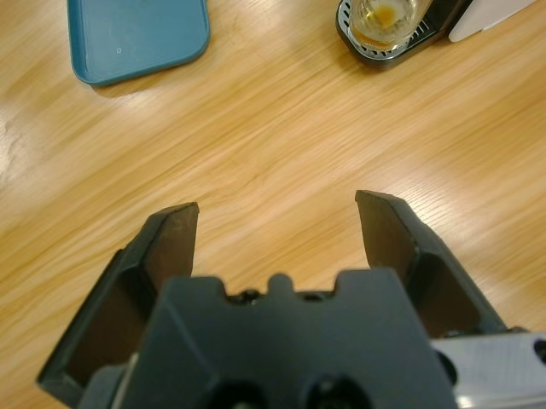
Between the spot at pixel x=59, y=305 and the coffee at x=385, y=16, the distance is 17 in.
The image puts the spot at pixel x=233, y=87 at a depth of 11 in.
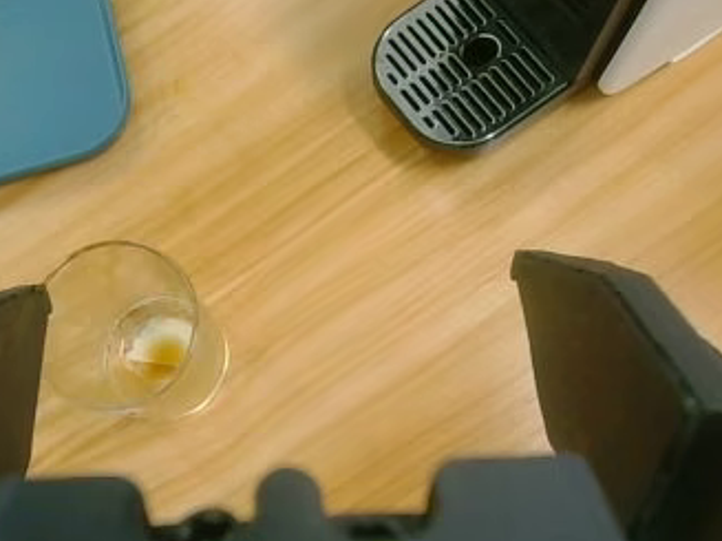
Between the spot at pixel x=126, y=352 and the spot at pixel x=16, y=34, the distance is 8 in.
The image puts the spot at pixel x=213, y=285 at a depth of 14 in.
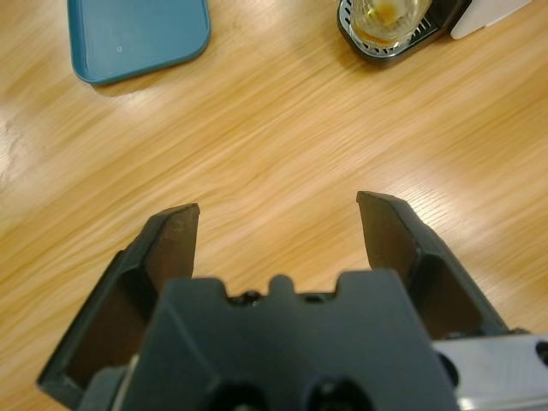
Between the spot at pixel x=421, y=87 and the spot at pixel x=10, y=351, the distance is 22 in.
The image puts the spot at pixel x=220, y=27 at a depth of 11 in.
